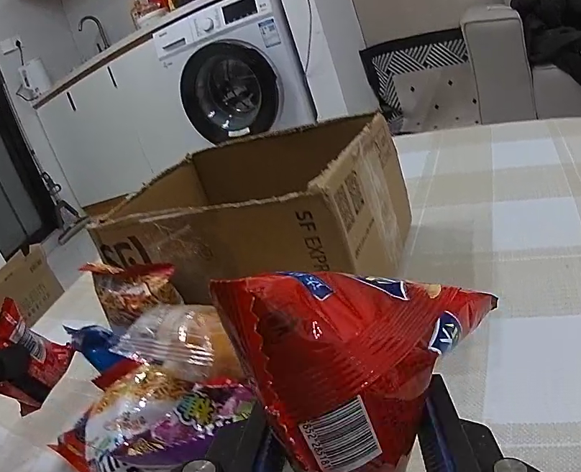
3D distance between the point at (298, 182) and the barcode at (341, 437) - 0.37 metres
deeper object, the barcode at (341, 437) vs the point at (86, 280) - The point at (86, 280)
estimated depth of the point at (254, 31) - 1.83 metres
straight-line distance the point at (21, 100) to the point at (254, 31) - 1.90 metres
the point at (298, 182) distance to camera - 0.44 metres
